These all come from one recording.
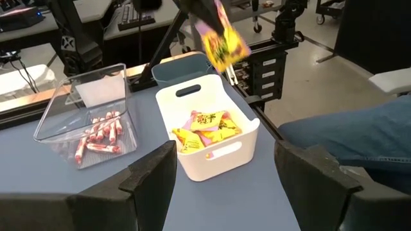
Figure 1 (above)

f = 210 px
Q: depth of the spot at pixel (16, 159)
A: 45.2 cm
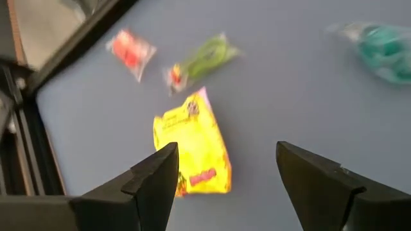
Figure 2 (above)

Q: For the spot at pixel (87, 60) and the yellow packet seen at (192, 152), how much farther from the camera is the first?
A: 9.9 cm
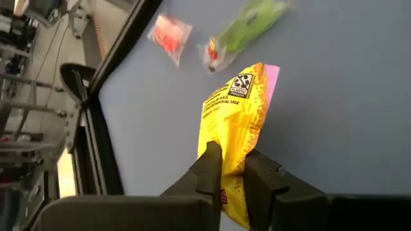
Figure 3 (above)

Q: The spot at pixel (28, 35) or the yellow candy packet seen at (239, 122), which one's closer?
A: the yellow candy packet seen at (239, 122)
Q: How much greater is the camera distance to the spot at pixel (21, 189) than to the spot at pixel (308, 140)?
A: 265.3 cm
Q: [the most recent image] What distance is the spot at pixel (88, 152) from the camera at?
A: 27.7 cm
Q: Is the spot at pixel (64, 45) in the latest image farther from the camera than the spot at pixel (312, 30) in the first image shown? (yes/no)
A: yes
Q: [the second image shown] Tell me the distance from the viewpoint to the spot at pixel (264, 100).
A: 16.5 cm
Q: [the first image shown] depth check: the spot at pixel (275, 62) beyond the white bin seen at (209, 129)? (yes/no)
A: yes
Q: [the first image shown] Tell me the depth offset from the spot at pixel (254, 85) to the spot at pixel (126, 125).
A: -33.0 cm
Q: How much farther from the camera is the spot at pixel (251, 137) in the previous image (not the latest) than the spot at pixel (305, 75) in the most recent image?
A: 3.9 cm
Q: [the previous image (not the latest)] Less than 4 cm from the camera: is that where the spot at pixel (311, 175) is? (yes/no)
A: no
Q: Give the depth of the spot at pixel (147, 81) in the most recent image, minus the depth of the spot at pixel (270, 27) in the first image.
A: -276.2 cm
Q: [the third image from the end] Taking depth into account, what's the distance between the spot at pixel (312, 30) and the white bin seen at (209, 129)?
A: 309.2 cm
